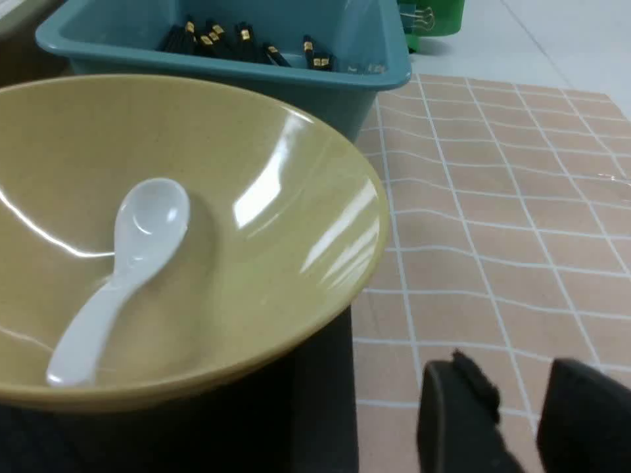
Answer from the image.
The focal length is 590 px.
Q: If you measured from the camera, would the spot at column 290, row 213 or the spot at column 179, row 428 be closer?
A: The spot at column 179, row 428.
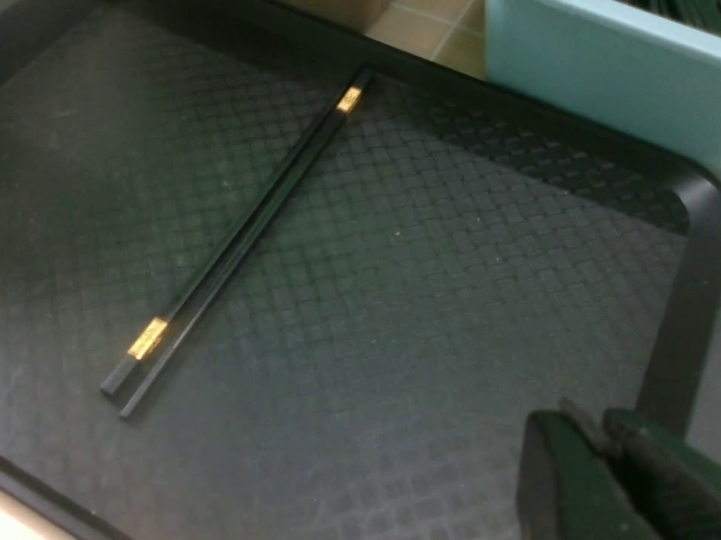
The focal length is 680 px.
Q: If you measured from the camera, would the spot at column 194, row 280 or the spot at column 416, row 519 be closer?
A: The spot at column 416, row 519.
